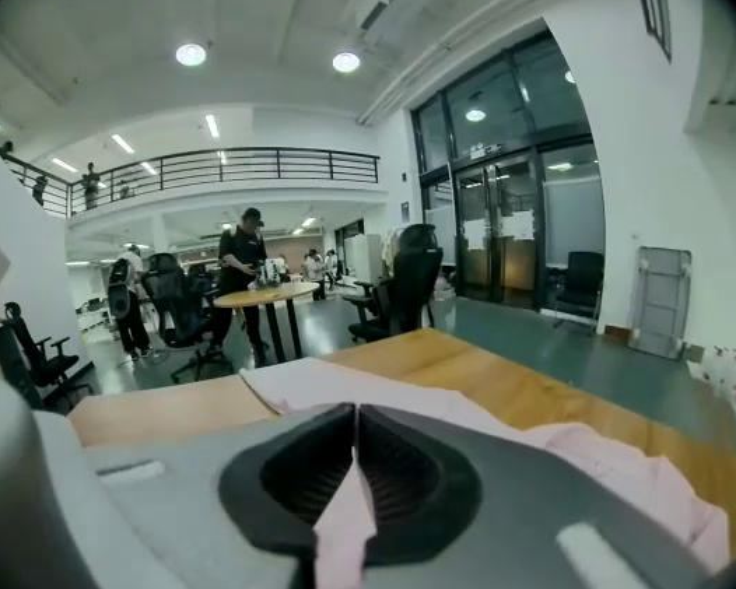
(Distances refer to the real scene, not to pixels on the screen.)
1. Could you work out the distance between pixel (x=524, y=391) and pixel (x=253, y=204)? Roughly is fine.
5.3 metres.
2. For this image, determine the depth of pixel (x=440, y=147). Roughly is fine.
4.0 metres.
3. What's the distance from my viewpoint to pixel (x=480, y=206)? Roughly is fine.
3.5 metres.
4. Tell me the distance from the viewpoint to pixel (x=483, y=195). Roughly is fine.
3.4 metres.
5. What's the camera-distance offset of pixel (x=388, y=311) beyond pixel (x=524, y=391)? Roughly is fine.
1.1 metres.
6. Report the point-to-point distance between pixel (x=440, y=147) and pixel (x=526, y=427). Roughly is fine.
5.3 metres.
